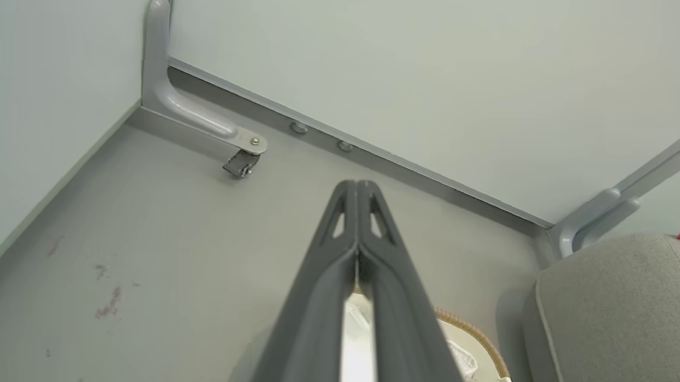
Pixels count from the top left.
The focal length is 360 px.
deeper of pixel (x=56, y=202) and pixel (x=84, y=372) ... Pixel (x=56, y=202).
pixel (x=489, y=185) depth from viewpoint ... 79.2cm.
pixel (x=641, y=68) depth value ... 56.7cm.
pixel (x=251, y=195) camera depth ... 64.3cm.
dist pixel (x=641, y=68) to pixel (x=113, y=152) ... 89.1cm.
